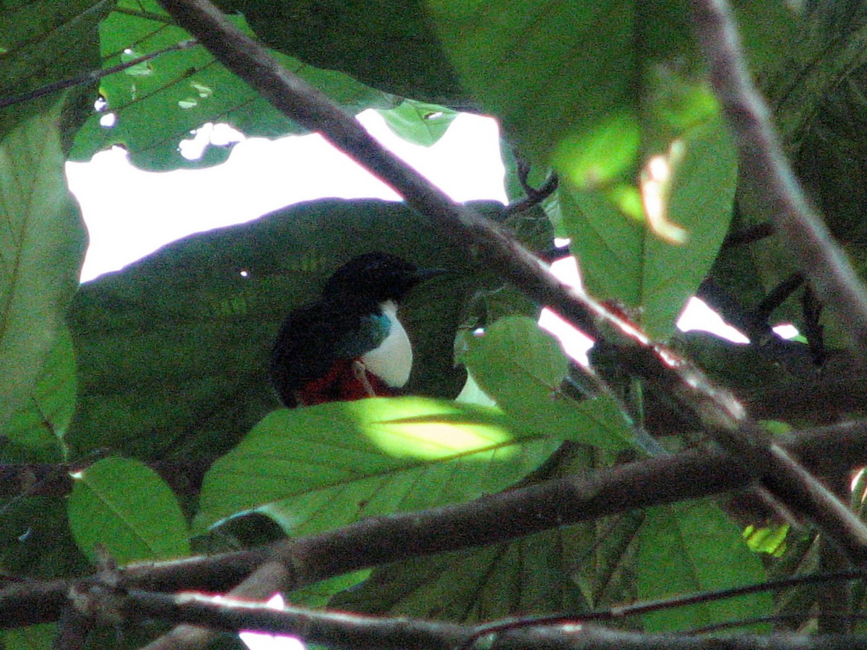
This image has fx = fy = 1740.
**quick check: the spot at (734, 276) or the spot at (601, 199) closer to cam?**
spot at (601, 199)

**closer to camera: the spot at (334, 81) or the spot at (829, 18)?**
spot at (829, 18)

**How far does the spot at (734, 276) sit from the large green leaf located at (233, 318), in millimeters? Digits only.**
320

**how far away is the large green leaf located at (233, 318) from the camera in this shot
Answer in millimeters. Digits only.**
1101

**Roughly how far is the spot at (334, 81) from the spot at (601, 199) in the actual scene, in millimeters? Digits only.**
476

